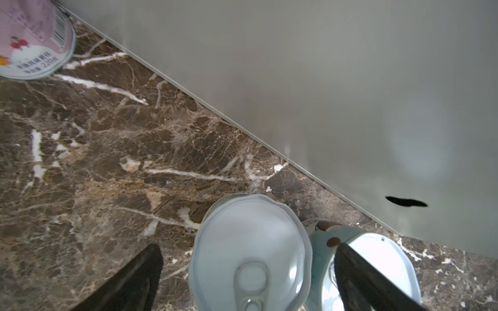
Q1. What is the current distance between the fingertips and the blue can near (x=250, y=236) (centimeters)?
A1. 1.4 cm.

